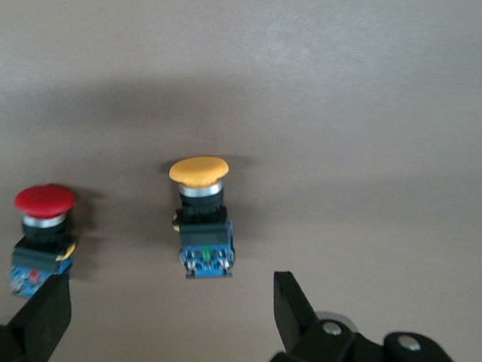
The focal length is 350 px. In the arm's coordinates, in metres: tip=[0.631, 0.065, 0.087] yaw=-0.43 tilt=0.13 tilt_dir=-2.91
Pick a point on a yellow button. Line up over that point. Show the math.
Yellow button: pixel (202, 214)
Going straight down, the gripper lands at: (188, 221)
Offset right in the picture ≈ 0.010 m
Offset up in the picture ≈ 0.005 m
Picture right, in the arm's axes = (cos(yaw), sin(yaw)) = (cos(-0.43), sin(-0.43)) = (0.909, -0.417)
Picture up, in the arm's axes = (-sin(yaw), cos(yaw)) = (0.417, 0.909)
Move = offset right × picture right + offset up × picture up = 0.010 × (0.909, -0.417) + 0.005 × (0.417, 0.909) = (0.011, 0.000) m
Goal = tip + move = (0.631, 0.065) + (0.011, 0.000) = (0.642, 0.065) m
Length of the move = √(0.011² + 0.000²) = 0.011 m
Lined up before moving (within 0.02 m)? 0.011 < 0.02, so yes
